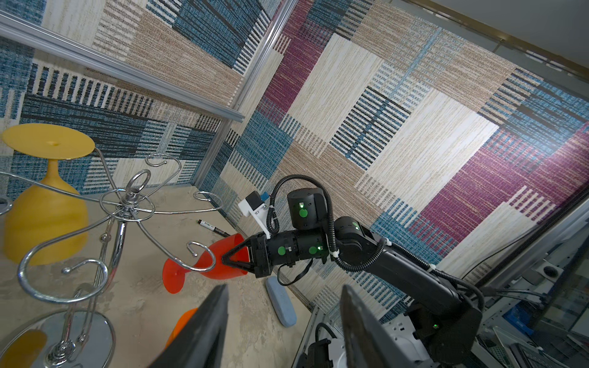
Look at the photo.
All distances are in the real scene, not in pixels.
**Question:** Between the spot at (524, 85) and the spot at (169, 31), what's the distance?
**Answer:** roughly 36.7 in

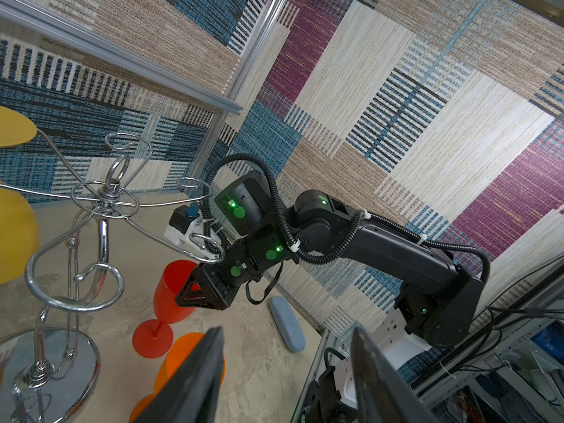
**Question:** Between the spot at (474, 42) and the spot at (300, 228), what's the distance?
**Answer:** roughly 25.0 in

